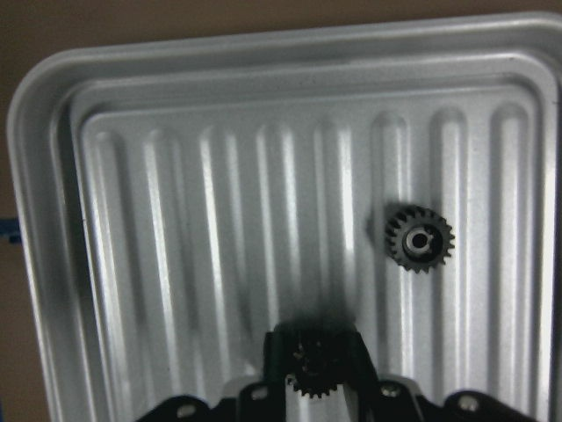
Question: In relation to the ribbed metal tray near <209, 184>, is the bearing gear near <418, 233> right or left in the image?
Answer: Right

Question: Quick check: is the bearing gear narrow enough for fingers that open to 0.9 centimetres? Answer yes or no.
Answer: No

